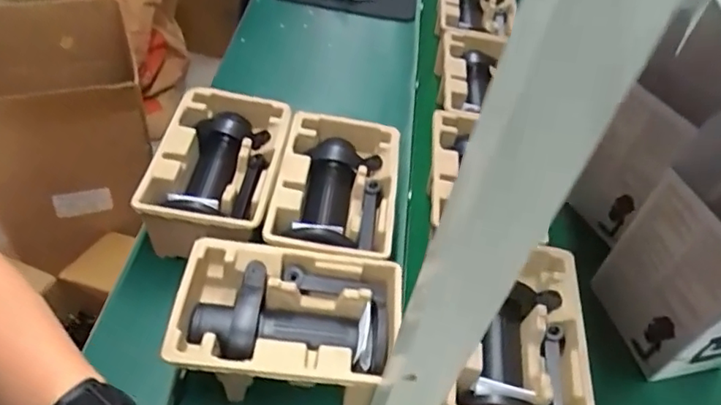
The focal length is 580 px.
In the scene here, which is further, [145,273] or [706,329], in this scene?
[145,273]

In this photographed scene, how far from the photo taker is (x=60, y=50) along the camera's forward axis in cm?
143.5

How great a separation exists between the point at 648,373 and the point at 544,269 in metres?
0.184

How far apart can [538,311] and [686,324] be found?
0.544 ft

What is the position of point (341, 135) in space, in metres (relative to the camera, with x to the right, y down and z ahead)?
(-0.026, -0.093, 0.805)

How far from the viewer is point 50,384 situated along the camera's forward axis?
0.399 metres

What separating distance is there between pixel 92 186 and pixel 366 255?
2.934 ft

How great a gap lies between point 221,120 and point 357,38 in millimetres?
514

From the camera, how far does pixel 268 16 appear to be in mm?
1216

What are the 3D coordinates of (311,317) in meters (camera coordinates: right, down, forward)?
(-0.052, 0.123, 0.617)

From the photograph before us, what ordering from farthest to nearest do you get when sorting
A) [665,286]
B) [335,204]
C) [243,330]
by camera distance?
[335,204], [665,286], [243,330]

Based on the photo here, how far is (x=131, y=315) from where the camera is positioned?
0.752 metres

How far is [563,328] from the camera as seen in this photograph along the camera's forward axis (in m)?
0.628

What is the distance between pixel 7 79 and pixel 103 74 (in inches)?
11.23

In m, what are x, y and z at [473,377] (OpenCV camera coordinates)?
(0.115, 0.179, 0.589)

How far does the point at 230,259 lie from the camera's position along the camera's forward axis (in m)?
0.619

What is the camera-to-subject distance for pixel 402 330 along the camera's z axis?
0.605 m

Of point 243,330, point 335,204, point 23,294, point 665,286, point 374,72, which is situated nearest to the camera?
point 23,294

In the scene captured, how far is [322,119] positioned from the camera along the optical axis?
79.1cm

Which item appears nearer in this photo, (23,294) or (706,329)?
(23,294)

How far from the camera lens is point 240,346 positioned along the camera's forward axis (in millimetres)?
577

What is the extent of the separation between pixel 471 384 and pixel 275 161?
0.353m

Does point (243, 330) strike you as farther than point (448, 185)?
No
